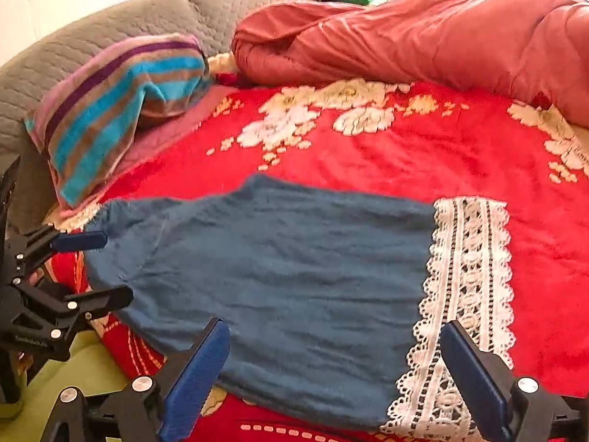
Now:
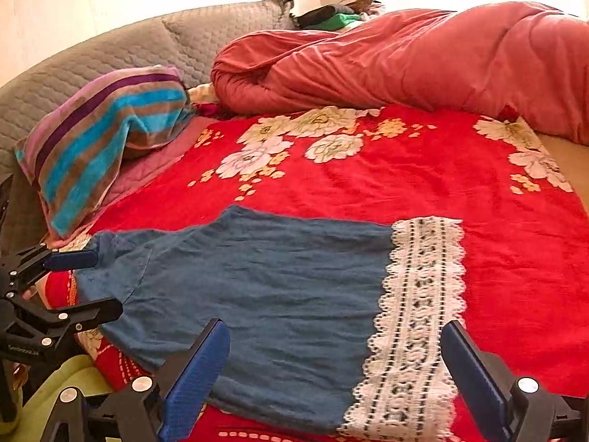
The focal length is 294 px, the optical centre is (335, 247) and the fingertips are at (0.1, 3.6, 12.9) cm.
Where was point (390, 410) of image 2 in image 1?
[439, 406]
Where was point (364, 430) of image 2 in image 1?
[410, 429]
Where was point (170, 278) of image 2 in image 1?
[186, 250]
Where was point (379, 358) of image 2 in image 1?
[424, 347]
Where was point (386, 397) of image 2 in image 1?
[434, 392]
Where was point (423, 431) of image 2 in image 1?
[475, 430]
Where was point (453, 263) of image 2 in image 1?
[500, 248]
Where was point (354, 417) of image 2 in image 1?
[399, 414]
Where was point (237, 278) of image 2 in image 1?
[262, 252]
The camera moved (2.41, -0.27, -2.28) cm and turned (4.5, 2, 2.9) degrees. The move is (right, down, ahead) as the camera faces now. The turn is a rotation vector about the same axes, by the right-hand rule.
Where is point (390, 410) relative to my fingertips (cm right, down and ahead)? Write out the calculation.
In image 1: (439, 406)
Lens distortion: too large to triangulate
Estimated depth ≈ 15.2 cm
Right of the camera ≈ 3.2 cm
Down from the camera ≈ 9.6 cm
Offset = (right, down, depth) - fingertips = (3.2, 9.6, 15.2) - (0.1, 3.6, 12.9) = (3.1, 6.0, 2.3) cm
If I closed now, would that point be between the fingertips? no
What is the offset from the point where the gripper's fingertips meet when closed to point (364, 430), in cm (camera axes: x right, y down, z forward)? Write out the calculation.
In image 1: (410, 429)
Lens distortion: too large to triangulate
Estimated depth ≈ 14.8 cm
Right of the camera ≈ 1.7 cm
Down from the camera ≈ 10.8 cm
Offset = (right, down, depth) - fingertips = (1.7, 10.8, 14.8) - (0.1, 3.6, 12.9) = (1.6, 7.2, 1.9) cm
If I closed now, would that point be between the fingertips? no
